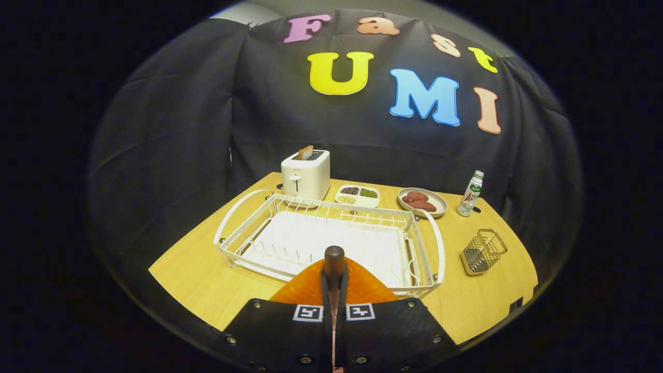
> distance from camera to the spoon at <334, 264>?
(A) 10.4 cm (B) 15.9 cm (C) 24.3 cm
A
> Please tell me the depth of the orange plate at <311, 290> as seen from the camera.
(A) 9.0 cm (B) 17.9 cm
A
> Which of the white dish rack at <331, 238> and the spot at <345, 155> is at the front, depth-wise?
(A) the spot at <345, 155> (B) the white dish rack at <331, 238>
B
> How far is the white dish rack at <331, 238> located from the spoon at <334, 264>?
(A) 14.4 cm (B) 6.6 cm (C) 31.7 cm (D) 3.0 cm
C
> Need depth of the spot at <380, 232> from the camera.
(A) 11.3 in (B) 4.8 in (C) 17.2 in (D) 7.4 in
C
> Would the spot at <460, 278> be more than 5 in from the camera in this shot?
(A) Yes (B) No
A
